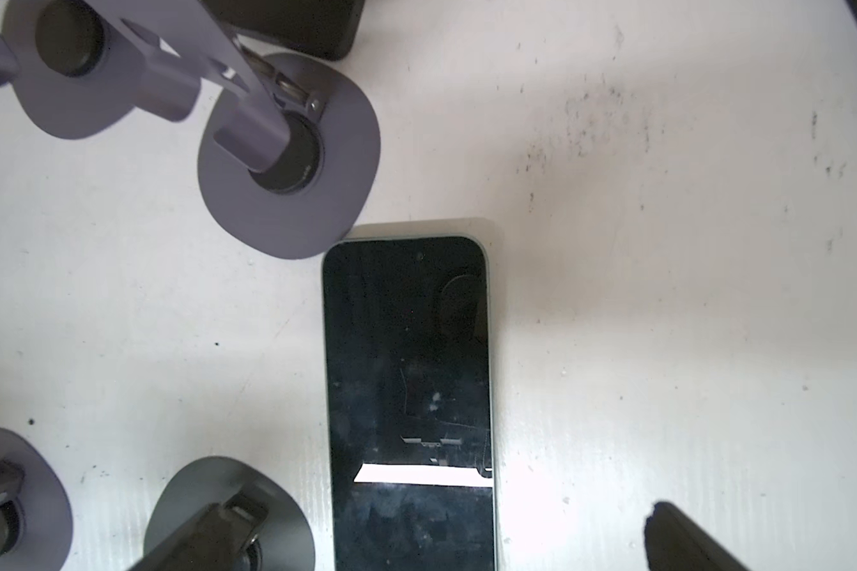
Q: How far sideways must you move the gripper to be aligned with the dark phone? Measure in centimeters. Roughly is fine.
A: Roughly 1 centimetre to the left for the dark phone.
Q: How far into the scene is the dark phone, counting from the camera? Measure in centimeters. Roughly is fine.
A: 19 centimetres or so.
